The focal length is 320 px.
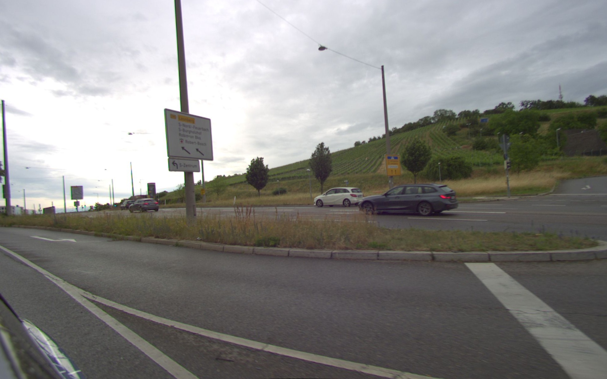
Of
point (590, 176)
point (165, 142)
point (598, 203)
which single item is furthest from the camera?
point (590, 176)

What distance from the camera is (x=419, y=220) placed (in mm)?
12855

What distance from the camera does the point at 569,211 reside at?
13.5 m

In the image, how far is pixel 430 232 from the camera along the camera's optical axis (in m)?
8.36

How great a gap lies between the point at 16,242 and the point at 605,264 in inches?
755

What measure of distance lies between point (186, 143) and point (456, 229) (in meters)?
10.2

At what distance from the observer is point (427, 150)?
3323cm

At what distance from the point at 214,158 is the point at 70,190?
68.5m

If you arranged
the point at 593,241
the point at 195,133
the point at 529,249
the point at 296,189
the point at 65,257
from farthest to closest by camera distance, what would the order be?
the point at 296,189 > the point at 195,133 > the point at 65,257 > the point at 593,241 > the point at 529,249

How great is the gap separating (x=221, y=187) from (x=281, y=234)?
52.4 metres

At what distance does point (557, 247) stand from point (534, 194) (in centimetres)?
2253

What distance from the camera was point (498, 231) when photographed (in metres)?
9.24

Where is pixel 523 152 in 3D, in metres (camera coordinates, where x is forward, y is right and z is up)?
(41.20, 29.31, 4.62)

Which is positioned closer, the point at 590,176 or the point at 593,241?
the point at 593,241

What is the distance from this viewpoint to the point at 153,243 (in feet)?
34.6

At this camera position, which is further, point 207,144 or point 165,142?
point 207,144

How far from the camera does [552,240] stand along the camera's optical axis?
6.66 metres

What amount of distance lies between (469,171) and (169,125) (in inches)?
2173

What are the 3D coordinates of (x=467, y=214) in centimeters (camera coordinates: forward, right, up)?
(1396, 747, -113)

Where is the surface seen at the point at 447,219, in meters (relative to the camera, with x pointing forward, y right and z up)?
(12.55, 5.91, -1.20)

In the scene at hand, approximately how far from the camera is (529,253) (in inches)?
229

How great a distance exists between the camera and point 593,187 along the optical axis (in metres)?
28.3
